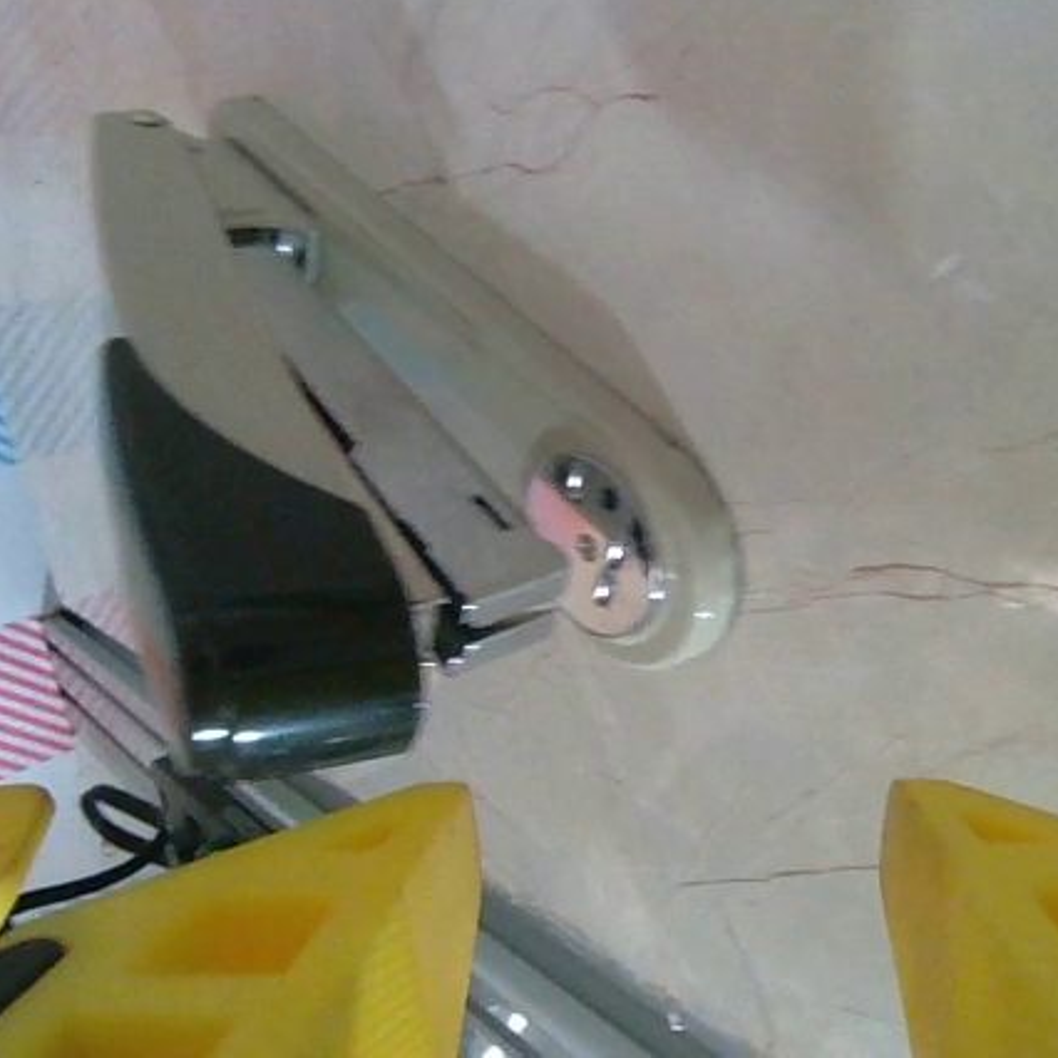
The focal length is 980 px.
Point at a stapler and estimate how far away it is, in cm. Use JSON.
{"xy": [368, 475], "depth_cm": 12.6}
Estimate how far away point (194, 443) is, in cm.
11.8
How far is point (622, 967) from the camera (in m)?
0.19
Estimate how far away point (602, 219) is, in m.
0.14
